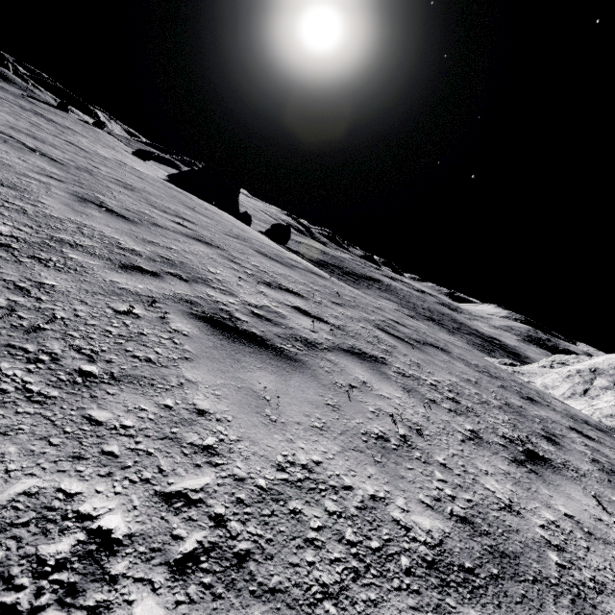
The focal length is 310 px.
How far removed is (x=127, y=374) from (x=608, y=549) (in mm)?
3616

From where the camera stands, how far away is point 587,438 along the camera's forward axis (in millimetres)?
5648

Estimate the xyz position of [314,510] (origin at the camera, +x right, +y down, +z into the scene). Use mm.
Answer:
(34, 960, 1453)

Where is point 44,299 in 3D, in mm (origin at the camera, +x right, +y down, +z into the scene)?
(-1766, -55, 2066)

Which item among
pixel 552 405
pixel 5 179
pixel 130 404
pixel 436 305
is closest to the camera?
pixel 130 404

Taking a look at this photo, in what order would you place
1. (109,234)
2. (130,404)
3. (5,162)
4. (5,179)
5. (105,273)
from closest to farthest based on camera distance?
(130,404), (105,273), (109,234), (5,179), (5,162)

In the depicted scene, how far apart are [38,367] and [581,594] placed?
10.3 feet

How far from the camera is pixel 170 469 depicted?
133cm

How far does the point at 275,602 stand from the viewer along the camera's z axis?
1043mm

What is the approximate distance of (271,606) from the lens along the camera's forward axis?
103 centimetres

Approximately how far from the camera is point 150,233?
4992mm

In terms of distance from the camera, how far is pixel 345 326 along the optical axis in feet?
16.8

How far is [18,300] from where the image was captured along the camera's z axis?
1.94 meters

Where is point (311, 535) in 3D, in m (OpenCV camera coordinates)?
(0.02, 0.99, 1.33)

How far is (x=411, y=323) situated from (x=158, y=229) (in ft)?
24.8

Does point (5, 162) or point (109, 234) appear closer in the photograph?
point (109, 234)

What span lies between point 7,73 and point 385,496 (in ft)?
237

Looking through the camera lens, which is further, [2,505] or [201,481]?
[201,481]

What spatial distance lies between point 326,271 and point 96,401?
2326 inches

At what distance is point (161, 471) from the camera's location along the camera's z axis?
4.27 feet

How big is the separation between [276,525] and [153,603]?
1.68 ft

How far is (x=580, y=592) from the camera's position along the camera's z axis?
1.72 m
